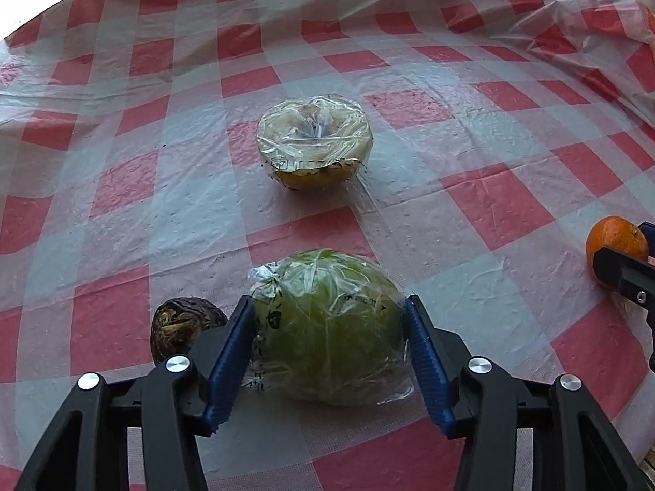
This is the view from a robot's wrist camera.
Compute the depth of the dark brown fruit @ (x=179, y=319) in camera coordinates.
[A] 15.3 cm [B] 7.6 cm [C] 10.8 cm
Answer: C
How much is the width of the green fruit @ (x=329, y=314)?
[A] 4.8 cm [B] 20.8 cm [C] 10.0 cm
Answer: A
